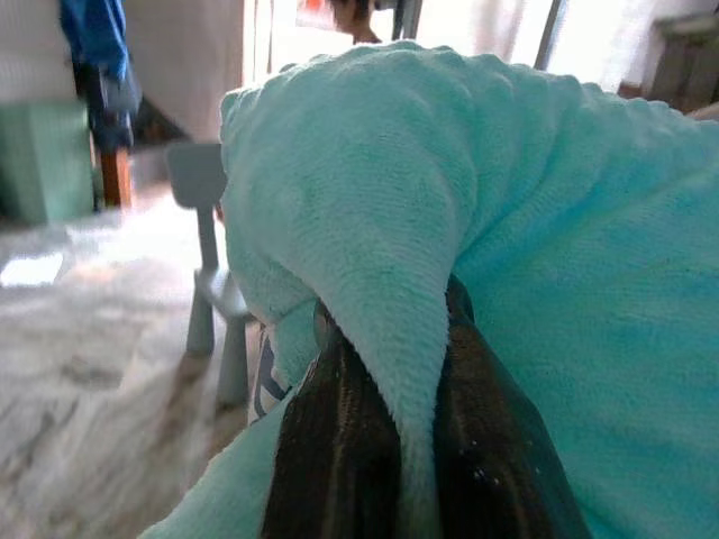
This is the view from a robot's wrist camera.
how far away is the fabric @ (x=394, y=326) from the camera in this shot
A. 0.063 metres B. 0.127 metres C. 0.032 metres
A. 0.063 metres
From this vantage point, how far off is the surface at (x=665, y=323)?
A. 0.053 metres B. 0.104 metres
B. 0.104 metres
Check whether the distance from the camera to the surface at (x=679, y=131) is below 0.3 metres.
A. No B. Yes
B. Yes
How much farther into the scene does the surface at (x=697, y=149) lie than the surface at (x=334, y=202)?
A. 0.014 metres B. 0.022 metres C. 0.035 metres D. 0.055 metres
D. 0.055 metres
